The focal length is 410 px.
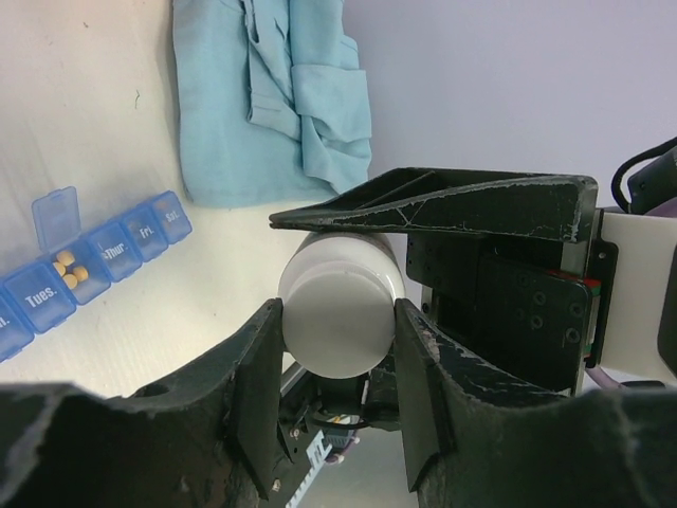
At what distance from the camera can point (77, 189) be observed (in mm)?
291

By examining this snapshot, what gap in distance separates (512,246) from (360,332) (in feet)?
0.268

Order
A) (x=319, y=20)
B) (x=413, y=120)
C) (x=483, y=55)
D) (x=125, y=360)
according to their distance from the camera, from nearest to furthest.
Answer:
(x=125, y=360), (x=319, y=20), (x=483, y=55), (x=413, y=120)

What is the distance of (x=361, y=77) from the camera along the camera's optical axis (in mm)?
616

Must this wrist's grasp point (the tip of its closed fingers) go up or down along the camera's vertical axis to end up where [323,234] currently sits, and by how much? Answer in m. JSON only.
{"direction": "up", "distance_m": 0.027}

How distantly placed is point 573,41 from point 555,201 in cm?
53.0

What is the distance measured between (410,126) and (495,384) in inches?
24.91

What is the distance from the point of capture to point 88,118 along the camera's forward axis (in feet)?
0.992

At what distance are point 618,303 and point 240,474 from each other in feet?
0.480

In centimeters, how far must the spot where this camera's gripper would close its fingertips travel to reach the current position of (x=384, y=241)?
4.2

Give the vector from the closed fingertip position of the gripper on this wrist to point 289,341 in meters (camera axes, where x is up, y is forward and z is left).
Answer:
(-0.003, -0.047, 0.011)

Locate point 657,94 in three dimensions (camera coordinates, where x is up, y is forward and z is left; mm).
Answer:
(199, 514, -394)

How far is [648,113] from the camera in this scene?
0.523 meters

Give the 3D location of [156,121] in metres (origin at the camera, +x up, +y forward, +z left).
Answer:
(0.114, 0.355, 0.164)

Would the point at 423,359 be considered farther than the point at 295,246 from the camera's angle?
No

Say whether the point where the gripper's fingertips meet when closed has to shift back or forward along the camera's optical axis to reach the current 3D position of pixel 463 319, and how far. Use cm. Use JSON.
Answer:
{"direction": "forward", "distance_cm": 4.9}

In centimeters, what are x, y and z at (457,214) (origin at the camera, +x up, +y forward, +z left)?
(1.5, 15.5, -4.2)

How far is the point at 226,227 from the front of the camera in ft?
1.369

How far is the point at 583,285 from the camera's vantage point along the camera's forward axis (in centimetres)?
14.6

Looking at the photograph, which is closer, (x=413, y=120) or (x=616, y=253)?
(x=616, y=253)

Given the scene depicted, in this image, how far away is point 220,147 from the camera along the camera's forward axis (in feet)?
1.293

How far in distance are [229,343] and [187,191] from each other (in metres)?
0.306

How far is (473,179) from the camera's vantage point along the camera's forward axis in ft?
0.575

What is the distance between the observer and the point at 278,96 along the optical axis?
488 millimetres

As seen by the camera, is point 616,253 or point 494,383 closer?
point 494,383

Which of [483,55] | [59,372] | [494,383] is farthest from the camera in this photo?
[483,55]

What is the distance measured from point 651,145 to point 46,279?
0.664 metres
